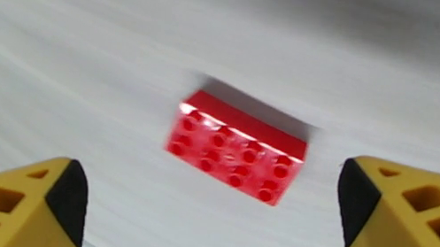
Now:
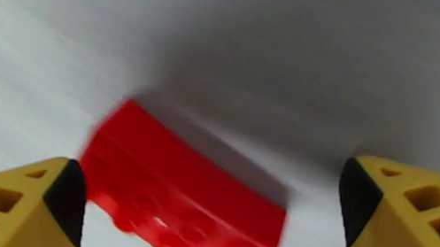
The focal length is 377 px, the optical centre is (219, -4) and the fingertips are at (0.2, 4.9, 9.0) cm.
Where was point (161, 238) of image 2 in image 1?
[231, 171]
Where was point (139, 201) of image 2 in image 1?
[214, 149]
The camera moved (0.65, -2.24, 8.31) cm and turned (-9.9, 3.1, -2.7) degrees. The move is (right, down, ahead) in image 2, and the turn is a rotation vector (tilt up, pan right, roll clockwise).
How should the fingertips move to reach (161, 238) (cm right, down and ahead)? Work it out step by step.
In image 1: (231, 171)
Lens distortion: too large to triangulate
Estimated depth ≈ 9.2 cm
Right of the camera ≈ -1.7 cm
Down from the camera ≈ 7.2 cm
Offset = (right, down, depth) - fingertips = (-1.7, 7.2, 9.2) - (0.2, 4.9, 9.0) = (-1.9, 2.3, 0.2) cm
Between the fingers? no
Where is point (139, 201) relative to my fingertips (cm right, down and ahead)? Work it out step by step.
In image 1: (214, 149)
Lens distortion: too large to triangulate
Estimated depth ≈ 9.2 cm
Right of the camera ≈ -2.3 cm
Down from the camera ≈ 5.8 cm
Offset = (right, down, depth) - fingertips = (-2.3, 5.8, 9.2) - (0.2, 4.9, 9.0) = (-2.5, 0.9, 0.2) cm
Between the fingers? maybe
